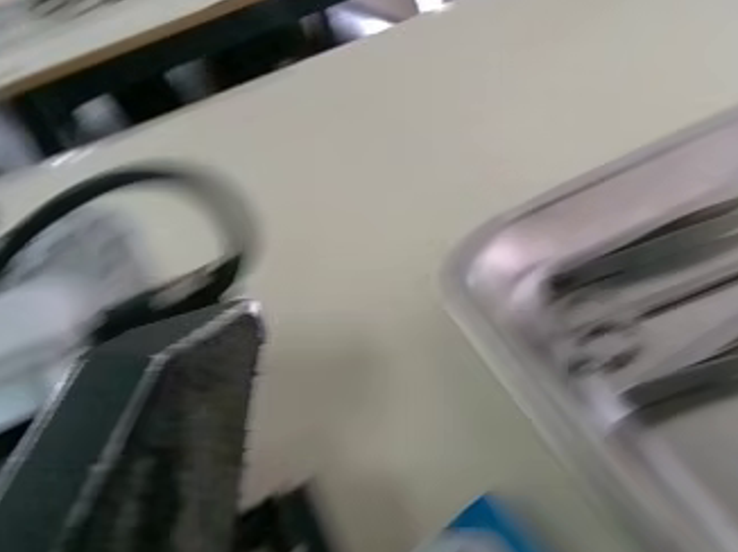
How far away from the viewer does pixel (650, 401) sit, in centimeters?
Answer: 25.6
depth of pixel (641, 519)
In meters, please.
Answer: 0.214
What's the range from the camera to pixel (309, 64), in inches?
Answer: 27.0
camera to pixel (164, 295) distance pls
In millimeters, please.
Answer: 291
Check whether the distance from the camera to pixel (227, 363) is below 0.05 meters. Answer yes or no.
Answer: no
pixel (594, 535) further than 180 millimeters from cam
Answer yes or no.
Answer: yes
